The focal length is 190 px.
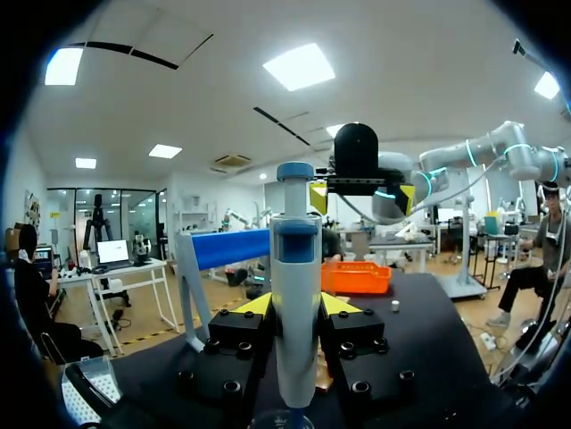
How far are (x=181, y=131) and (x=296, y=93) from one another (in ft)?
6.35

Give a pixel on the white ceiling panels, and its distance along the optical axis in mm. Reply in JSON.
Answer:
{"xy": [302, 66], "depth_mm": 1407}

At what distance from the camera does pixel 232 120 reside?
2.46m

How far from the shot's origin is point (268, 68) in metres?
1.41

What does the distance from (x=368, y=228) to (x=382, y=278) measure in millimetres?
3661

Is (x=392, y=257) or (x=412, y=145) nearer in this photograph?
(x=392, y=257)

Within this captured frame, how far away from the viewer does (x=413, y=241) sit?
1.68 metres

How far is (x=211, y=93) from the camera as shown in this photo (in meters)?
1.72

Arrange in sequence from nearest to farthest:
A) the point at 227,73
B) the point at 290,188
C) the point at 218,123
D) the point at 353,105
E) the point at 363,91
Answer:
the point at 290,188
the point at 227,73
the point at 363,91
the point at 353,105
the point at 218,123

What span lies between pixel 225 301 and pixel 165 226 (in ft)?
12.89

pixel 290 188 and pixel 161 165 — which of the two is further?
pixel 161 165

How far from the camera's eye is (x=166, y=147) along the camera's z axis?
2.77m

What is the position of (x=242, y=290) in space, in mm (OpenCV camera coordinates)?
(-856, 1079, 2877)

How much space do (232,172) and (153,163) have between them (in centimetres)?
226.7

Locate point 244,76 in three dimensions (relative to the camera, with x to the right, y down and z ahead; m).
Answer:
(-0.555, -1.606, 1.552)

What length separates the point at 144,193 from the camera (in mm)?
4363

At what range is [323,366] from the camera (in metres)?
0.27

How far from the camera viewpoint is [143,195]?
4.34 m
